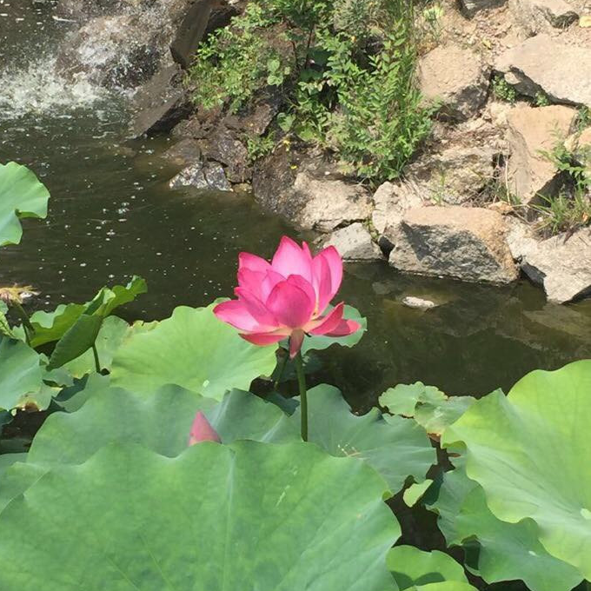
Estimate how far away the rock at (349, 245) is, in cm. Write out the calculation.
Opposite edges: (323, 247), (379, 247)
Real size ≈ 27.9 cm
Apparent size = 379 − 323 = 56 px
Focal length ≈ 910 px
Depth = focal length × real size ÷ apparent size = 910 × 27.9 ÷ 56 = 453.4 cm
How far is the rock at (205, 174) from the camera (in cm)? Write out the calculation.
Opposite edges: (168, 182), (232, 186)
Real size ≈ 37.6 cm
Apparent size = √((232 − 168)² + (186 − 182)²) = 64 px
Depth = focal length × real size ÷ apparent size = 910 × 37.6 ÷ 64 = 534.6 cm
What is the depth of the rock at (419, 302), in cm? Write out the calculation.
Opposite edges: (401, 299), (435, 306)
Real size ≈ 15.7 cm
Apparent size = √((435 − 401)² + (306 − 299)²) = 35 px
Depth = focal length × real size ÷ apparent size = 910 × 15.7 ÷ 35 = 408.2 cm
